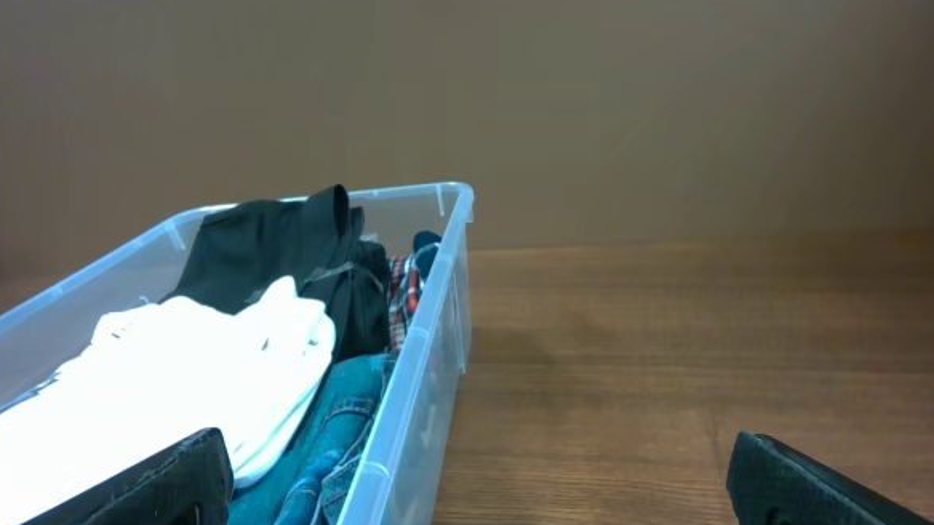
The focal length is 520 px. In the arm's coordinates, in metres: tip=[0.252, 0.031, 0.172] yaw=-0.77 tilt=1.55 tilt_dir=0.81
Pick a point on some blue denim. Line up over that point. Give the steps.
Blue denim: pixel (275, 522)
Where the gripper would land: below the picture
Error right in the picture ≈ -0.097 m
Error up in the picture ≈ 0.067 m
Picture right, in the arm's axes = (cos(yaw), sin(yaw)) = (cos(-0.77), sin(-0.77)) = (0.718, -0.696)
Picture up, in the arm's axes = (-sin(yaw), cos(yaw)) = (0.696, 0.718)
Move = error right × picture right + error up × picture up = -0.097 × (0.718, -0.696) + 0.067 × (0.696, 0.718) = (-0.023, 0.116) m
Target = tip + move = (0.252, 0.031) + (-0.023, 0.116) = (0.229, 0.147) m
Distance to move = √((-0.023)² + 0.116²) = 0.118 m
Lined up to begin with (within 0.02 m)? 0.118 ≥ 0.02, so no
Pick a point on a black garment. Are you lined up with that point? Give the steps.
Black garment: pixel (267, 240)
Where the gripper would land: below the picture
Error right in the picture ≈ -0.193 m
Error up in the picture ≈ 0.311 m
Picture right, in the arm's axes = (cos(yaw), sin(yaw)) = (cos(-0.77), sin(-0.77)) = (0.718, -0.696)
Picture up, in the arm's axes = (-sin(yaw), cos(yaw)) = (0.696, 0.718)
Move = error right × picture right + error up × picture up = -0.193 × (0.718, -0.696) + 0.311 × (0.696, 0.718) = (0.078, 0.358) m
Target = tip + move = (0.252, 0.031) + (0.078, 0.358) = (0.330, 0.389) m
Distance to move = √(0.078² + 0.358²) = 0.366 m
Lined up (within 0.02 m)? 0.366 ≥ 0.02, so no
